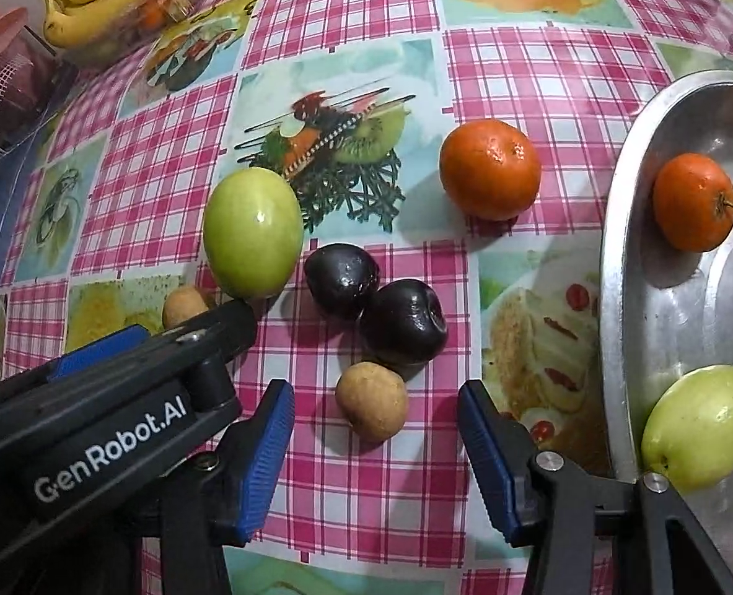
How far does the camera sit from point (476, 519)? In centimetres, please.
11.3
How far does point (98, 501) lie from the point of view of this shot? In centimetres, please.
4.2
farther from camera: point (662, 468) than point (458, 21)?
no
